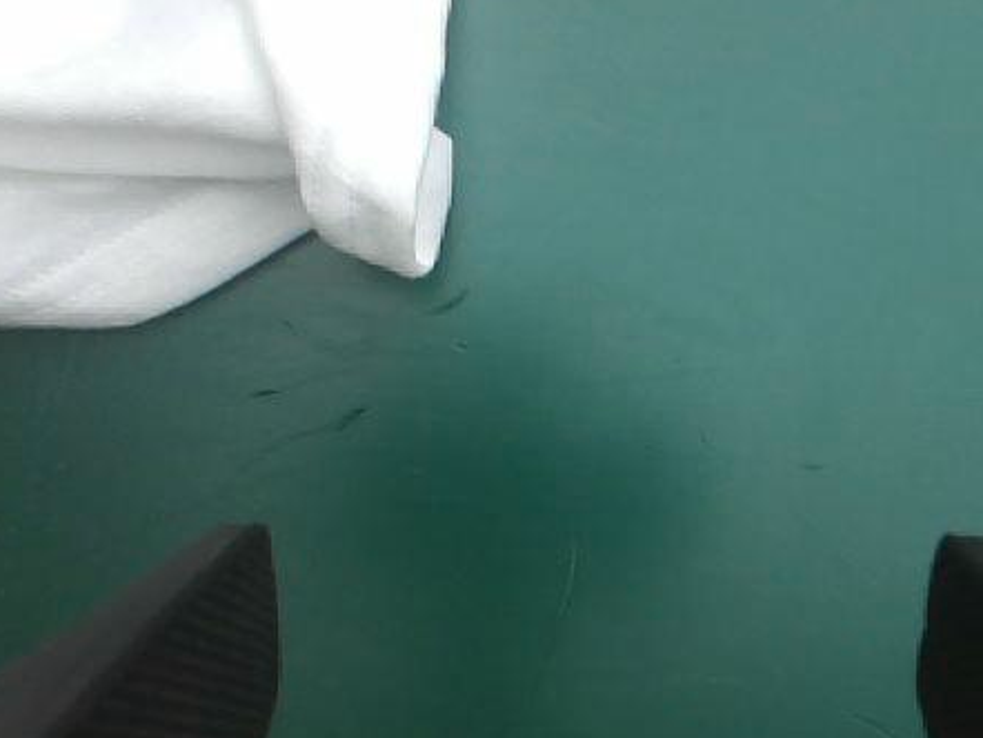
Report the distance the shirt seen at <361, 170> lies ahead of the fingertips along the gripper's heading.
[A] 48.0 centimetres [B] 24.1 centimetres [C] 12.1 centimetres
[C]
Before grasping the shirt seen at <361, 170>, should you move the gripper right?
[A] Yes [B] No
[B]
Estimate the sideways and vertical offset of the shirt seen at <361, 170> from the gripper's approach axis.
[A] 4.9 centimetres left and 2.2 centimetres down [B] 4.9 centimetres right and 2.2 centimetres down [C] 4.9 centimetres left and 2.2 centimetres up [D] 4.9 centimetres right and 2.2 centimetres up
[C]
